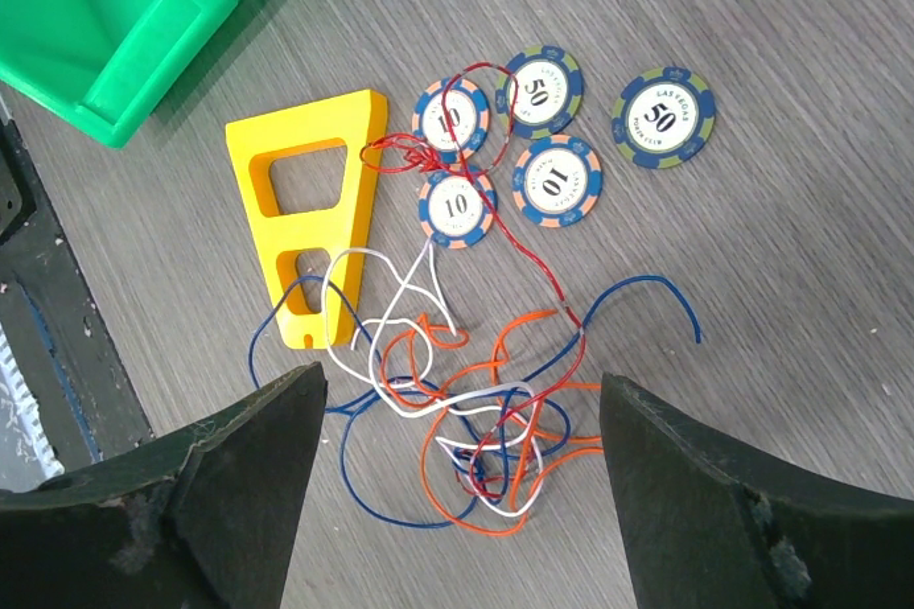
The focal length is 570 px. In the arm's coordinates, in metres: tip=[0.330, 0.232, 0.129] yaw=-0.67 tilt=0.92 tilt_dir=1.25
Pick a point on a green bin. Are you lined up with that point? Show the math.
Green bin: pixel (91, 56)
Going straight down, the gripper lands at: (567, 348)
Offset right in the picture ≈ -0.291 m
Offset up in the picture ≈ 0.168 m
Picture right, in the arm's axes = (cos(yaw), sin(yaw)) = (cos(-0.67), sin(-0.67)) = (0.784, -0.621)
Picture up, in the arm's axes = (-sin(yaw), cos(yaw)) = (0.621, 0.784)
Move = offset right · picture right + offset up · picture up = -0.291 · (0.784, -0.621) + 0.168 · (0.621, 0.784) = (-0.124, 0.312) m
Target = tip + move = (0.330, 0.232) + (-0.124, 0.312) = (0.206, 0.544) m
Length of the move = √((-0.124)² + 0.312²) = 0.336 m
Lined up (within 0.02 m)? 0.336 ≥ 0.02, so no
